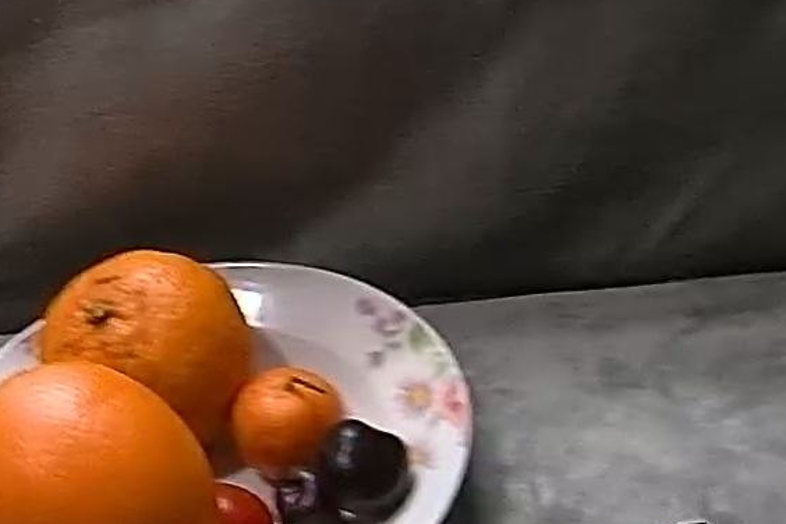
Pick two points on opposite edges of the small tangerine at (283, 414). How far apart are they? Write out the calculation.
Physical size: about 3.7 cm
Endpoints: (248, 467), (312, 373)
Size in the image = sqrt((312 - 248)^2 + (467 - 373)^2) = 114 px
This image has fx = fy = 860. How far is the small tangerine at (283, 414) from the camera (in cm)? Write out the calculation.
Distance = focal length * physical size / size in the image = 860 * 3.7 / 114 = 27.9 cm
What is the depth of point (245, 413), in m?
0.274
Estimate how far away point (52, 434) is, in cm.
19.6
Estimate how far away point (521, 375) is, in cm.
31.3
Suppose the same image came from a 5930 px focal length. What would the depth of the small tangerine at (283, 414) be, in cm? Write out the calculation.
Distance = focal length * physical size / size in the image = 5930 * 3.7 / 114 = 192.5 cm
